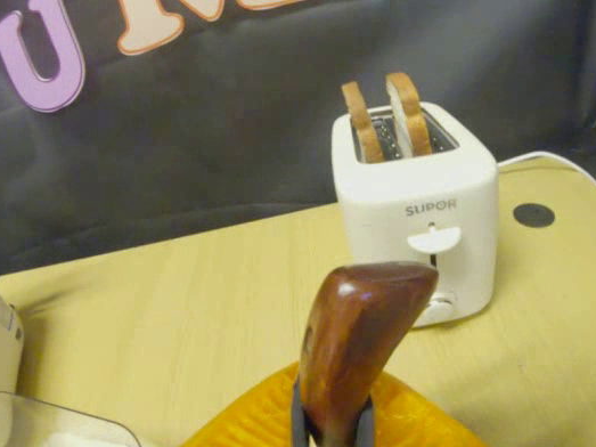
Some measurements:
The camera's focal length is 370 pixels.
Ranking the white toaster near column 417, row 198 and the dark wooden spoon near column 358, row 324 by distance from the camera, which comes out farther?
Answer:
the white toaster
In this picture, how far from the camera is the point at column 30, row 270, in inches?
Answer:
about 25.2 inches
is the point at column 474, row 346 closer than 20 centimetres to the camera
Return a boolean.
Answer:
false
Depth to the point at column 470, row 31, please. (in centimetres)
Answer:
about 45.1 centimetres
